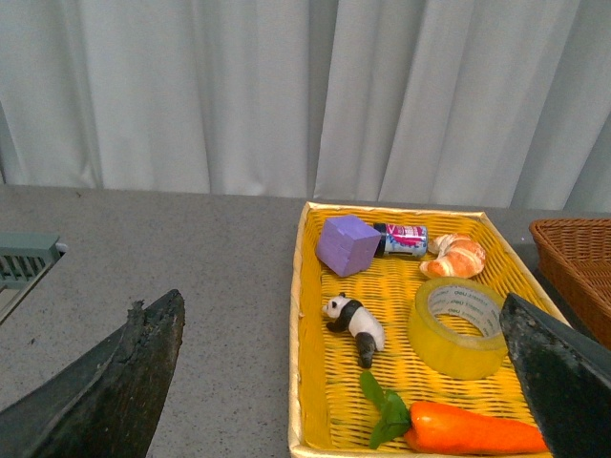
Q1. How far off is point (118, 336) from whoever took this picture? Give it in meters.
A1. 0.077 metres.

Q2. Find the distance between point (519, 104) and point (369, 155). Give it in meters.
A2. 0.264 metres.

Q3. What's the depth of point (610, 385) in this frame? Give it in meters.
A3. 0.067 metres.

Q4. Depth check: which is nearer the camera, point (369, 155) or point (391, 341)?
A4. Point (391, 341).

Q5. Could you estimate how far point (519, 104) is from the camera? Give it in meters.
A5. 0.642 metres.

